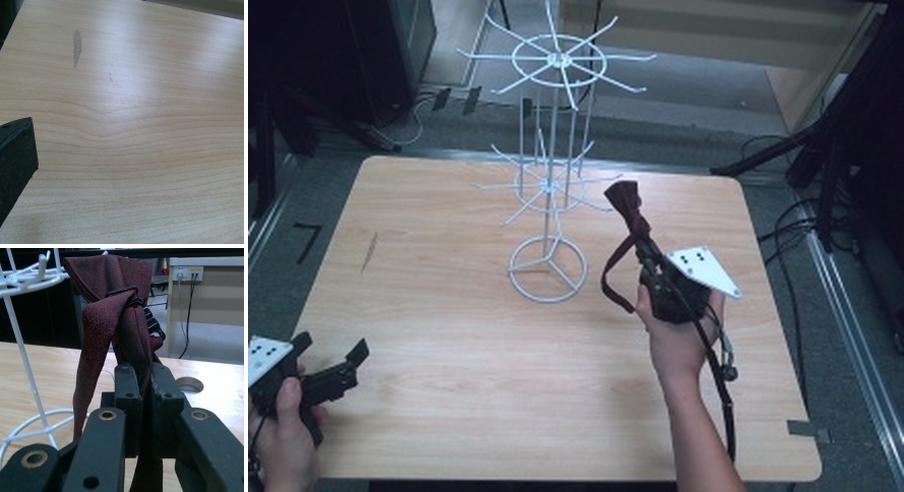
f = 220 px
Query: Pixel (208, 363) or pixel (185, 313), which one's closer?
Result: It's pixel (208, 363).
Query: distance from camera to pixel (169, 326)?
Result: Depth: 157 centimeters.
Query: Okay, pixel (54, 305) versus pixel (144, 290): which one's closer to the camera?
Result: Should be pixel (144, 290).
